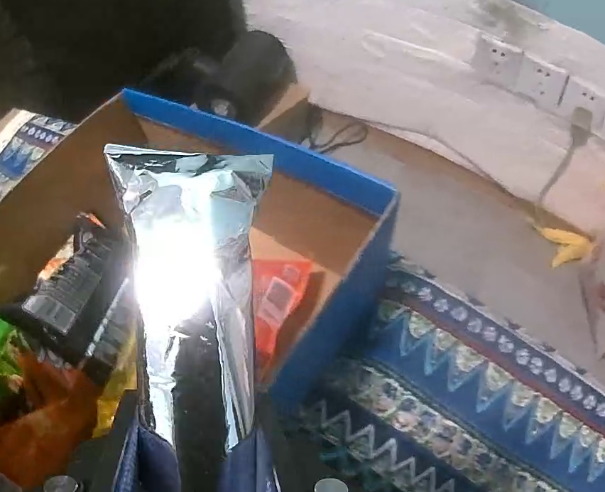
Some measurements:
(1) For this photo, is the blue patterned cloth at x=535, y=441 or the long silver foil packet at x=194, y=335 closer to the camera?
A) the long silver foil packet
B) the blue patterned cloth
Solution: A) the long silver foil packet
(2) Is the box at x=358, y=264 nearer the camera than the surface at x=92, y=131 is?
A) Yes
B) No
Solution: A) Yes
(3) what is distance of the surface at x=86, y=461 to the camera
A) 4.6 centimeters
B) 12.2 centimeters
C) 7.5 centimeters
Solution: C) 7.5 centimeters
(4) Give the depth of the surface at x=112, y=42 relative to the camera.
A) 100.0 centimeters
B) 63.8 centimeters
C) 40.7 centimeters
Solution: B) 63.8 centimeters
